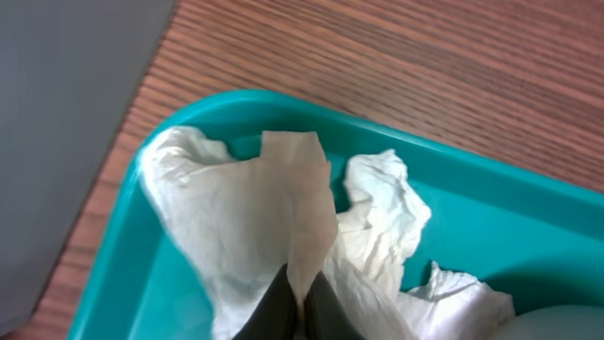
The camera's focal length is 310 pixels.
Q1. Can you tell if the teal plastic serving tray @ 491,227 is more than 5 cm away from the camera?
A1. Yes

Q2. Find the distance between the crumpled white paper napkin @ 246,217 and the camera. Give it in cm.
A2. Approx. 11.0 cm

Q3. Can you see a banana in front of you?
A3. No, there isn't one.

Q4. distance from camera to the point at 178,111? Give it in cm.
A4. Approx. 11.2 cm

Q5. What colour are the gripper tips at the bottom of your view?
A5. Black.

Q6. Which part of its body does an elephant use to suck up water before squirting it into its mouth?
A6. An elephant uses its trunk to suck up water.

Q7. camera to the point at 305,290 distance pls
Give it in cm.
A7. Approx. 7.7 cm

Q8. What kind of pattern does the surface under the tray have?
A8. It has a streaky wood-grain pattern.

